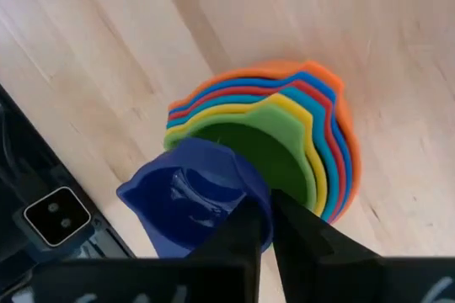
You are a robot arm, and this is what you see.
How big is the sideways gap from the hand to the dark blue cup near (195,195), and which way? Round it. left: 3 cm
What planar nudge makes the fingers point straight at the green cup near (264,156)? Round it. left: 0 cm; up: 2 cm
